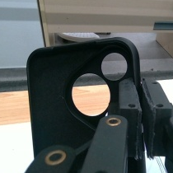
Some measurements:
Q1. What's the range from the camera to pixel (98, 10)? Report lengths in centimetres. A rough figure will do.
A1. It's about 121 centimetres away.

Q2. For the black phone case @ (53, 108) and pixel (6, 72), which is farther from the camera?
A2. Pixel (6, 72), I'd say.

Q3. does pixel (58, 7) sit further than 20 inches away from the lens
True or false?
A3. True

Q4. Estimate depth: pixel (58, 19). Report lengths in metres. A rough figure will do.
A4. Its depth is about 1.24 metres.

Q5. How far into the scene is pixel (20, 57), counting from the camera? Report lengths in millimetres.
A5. Roughly 1350 millimetres from the viewpoint.

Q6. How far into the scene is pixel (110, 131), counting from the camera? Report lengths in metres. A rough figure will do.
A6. It's 0.07 metres away.

